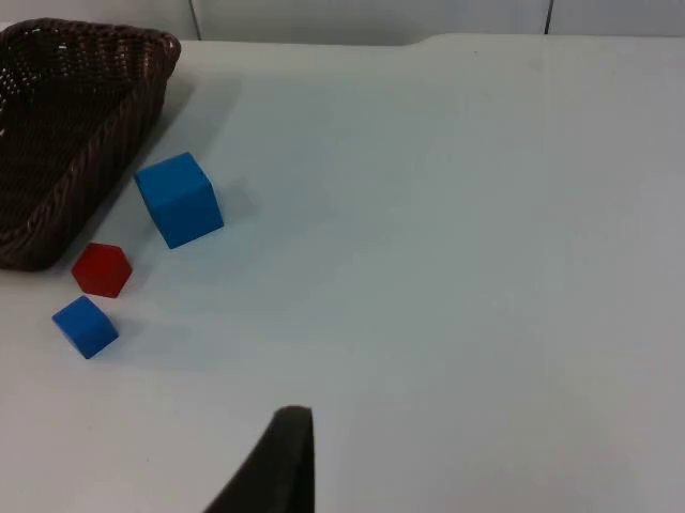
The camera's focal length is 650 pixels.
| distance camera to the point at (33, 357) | 48.3 centimetres. |
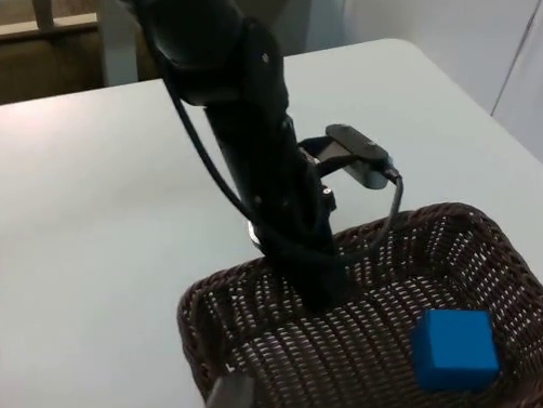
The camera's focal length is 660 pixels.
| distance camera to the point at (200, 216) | 72.0 centimetres. |
